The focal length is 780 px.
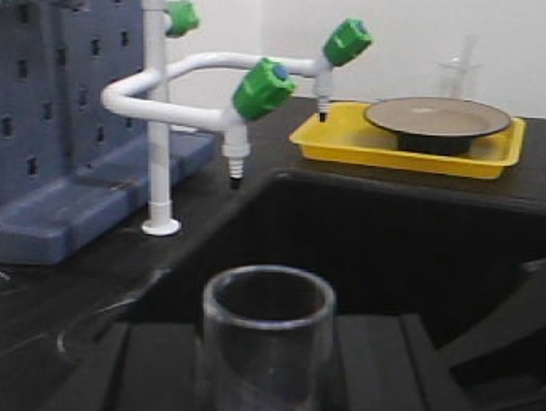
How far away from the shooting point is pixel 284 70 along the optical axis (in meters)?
0.71

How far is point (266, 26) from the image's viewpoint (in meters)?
1.53

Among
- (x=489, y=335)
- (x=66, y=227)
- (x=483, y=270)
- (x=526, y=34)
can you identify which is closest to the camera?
(x=489, y=335)

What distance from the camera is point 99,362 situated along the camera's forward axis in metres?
0.11

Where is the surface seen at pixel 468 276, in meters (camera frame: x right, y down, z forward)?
(0.255, 0.092, 1.029)

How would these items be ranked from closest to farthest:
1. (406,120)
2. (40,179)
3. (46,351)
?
(46,351), (40,179), (406,120)

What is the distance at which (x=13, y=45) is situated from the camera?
2.726 ft

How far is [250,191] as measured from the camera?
41.93 inches

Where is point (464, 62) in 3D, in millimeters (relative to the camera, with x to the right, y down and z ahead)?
(341, -255, 1396)

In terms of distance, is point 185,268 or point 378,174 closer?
point 185,268

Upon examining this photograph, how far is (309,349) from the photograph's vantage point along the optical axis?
0.11 meters

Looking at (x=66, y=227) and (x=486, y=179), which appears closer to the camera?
(x=66, y=227)

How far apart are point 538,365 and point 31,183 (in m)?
0.73

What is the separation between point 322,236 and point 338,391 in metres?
0.99

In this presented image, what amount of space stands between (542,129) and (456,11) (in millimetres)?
260

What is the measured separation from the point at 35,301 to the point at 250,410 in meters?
0.71

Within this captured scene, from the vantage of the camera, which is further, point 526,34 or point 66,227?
point 526,34

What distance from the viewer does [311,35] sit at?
150.7 centimetres

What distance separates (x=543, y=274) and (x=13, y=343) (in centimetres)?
54.1

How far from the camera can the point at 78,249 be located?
34.85 inches

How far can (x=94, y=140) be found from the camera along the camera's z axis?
3.299ft

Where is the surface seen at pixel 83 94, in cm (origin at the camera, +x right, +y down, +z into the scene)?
(-23.6, -13.8, 96.6)

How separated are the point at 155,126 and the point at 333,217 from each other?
12.57 inches
